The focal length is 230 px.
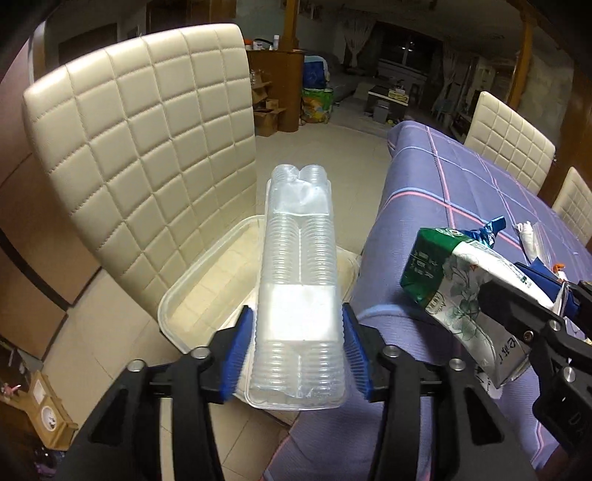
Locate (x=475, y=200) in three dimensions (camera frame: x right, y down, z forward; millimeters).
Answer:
(271, -76, 259)

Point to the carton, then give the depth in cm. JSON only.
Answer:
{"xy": [451, 285], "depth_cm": 10.7}

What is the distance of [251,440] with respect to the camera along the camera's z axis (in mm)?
596

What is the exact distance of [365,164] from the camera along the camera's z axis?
179.3 centimetres

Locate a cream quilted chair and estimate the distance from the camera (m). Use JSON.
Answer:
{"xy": [147, 155], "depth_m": 0.251}

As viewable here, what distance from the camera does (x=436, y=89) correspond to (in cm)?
362.6

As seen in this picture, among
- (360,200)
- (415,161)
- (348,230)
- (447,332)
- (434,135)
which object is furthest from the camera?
(360,200)

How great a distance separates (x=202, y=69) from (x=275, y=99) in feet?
6.423

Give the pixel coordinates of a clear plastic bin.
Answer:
[207, 285]

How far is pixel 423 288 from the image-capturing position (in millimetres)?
125

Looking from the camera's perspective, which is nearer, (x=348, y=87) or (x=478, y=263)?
(x=478, y=263)

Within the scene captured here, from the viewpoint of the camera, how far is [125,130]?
7.92 inches

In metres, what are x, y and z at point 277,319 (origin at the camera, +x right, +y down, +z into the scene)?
(-0.009, 0.031, 0.100)

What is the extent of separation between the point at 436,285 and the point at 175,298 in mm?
324

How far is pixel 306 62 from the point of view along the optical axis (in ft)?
6.195

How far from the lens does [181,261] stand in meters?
0.408

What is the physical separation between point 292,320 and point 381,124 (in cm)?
326.2

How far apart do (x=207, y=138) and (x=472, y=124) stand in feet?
2.652

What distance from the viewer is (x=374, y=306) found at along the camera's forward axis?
0.166 m

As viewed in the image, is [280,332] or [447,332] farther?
[447,332]
